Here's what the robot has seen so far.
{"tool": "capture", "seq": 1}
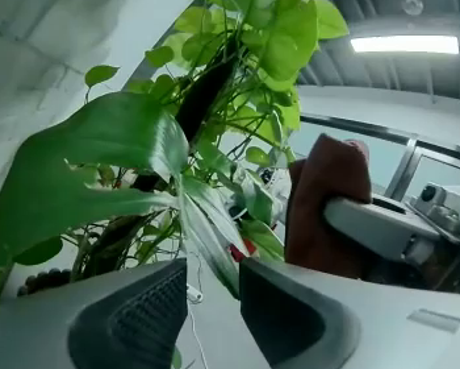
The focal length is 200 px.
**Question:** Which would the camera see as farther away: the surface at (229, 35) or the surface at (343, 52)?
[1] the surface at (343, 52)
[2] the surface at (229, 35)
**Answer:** 1

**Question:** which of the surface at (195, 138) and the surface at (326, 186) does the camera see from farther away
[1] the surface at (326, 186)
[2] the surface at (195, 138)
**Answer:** 2

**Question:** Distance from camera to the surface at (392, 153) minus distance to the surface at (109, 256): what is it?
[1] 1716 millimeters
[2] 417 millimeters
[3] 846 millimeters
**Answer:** 1

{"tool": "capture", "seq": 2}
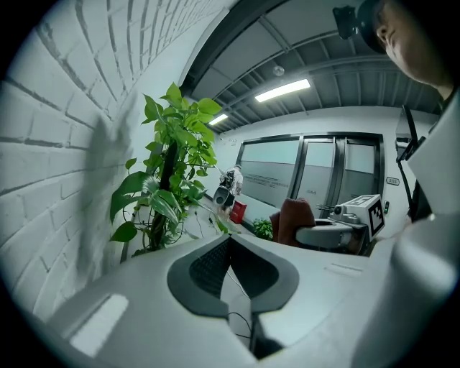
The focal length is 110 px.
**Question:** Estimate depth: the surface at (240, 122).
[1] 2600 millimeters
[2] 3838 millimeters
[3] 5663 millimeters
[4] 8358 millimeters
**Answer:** 2

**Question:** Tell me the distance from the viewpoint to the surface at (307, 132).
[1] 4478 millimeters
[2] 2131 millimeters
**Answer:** 2

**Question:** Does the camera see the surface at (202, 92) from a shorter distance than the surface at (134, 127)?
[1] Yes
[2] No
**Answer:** 2

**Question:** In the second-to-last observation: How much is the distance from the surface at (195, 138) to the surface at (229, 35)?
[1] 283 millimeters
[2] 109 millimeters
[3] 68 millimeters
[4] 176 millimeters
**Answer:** 1

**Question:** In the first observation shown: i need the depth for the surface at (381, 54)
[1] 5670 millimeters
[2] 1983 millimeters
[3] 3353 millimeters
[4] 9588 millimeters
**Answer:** 2

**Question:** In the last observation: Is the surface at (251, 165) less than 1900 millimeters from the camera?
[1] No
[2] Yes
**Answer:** 1

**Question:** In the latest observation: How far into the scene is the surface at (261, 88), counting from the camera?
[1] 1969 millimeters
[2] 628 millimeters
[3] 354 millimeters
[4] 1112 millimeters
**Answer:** 1

